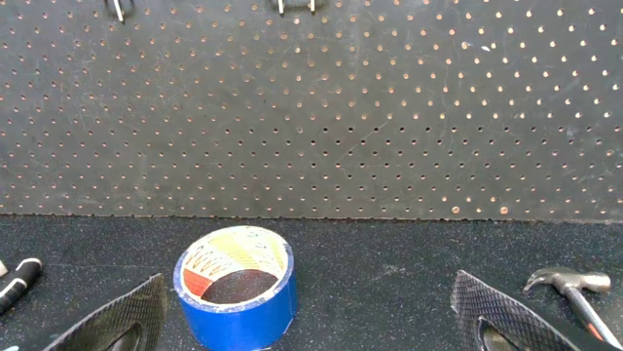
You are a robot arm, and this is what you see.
Q1. If I want a cropped picture showing the blue tape roll at column 243, row 326 without the hammer at column 569, row 281, should I cut from the right or left side?
A1. right

Q2. To crop away whatever lies beyond the blue tape roll at column 243, row 326, on the side opposite the hammer at column 569, row 281, which edge of the image would you trim, right or left?
A2. left

